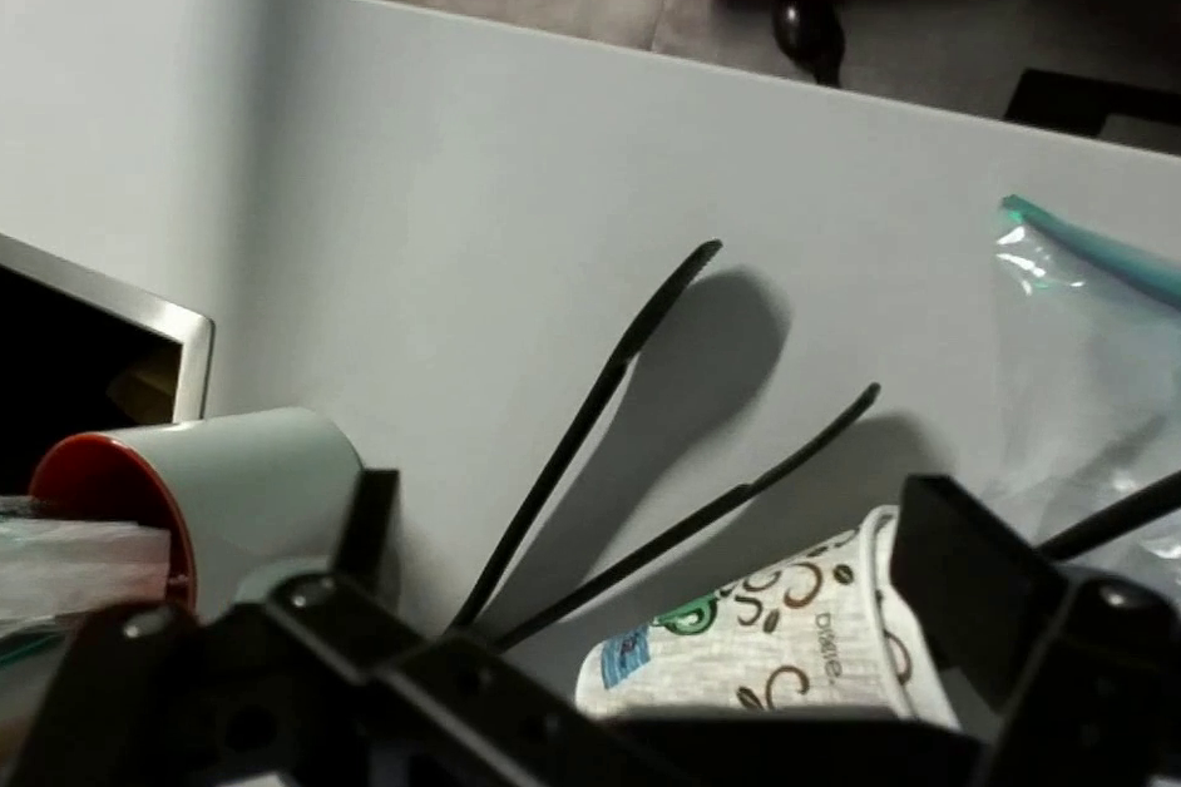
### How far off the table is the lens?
32.2 centimeters

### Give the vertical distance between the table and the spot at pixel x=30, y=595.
12.7 centimeters

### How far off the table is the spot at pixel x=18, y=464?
0.0 centimeters

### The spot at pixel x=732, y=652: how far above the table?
6.6 centimeters

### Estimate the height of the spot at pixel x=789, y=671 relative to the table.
7.7 centimeters

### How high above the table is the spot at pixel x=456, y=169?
0.0 centimeters

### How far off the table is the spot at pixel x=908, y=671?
8.6 centimeters

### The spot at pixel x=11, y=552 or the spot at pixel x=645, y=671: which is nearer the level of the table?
the spot at pixel x=645, y=671

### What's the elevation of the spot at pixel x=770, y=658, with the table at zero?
7.2 centimeters

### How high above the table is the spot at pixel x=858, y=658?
8.2 centimeters

